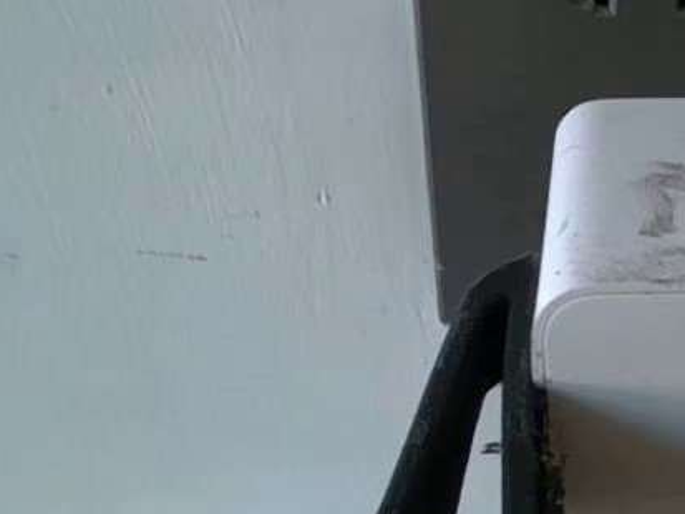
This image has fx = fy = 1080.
which of the surface at (87,330) and the surface at (254,113) does the camera see from farther away
The surface at (87,330)

which of the surface at (659,223) and the surface at (264,48) does the camera see from farther away
The surface at (264,48)

which of the surface at (468,141) and the surface at (636,501) does the camera see from farther away
The surface at (468,141)

Kindly provide the distance between the surface at (87,330) and the surface at (659,223).
6.4 in

Give me the range from the camera to the surface at (367,33).
7.7 in

How much distance lies between the surface at (254,113) and the surface at (367,33), point to point?
1.1 in

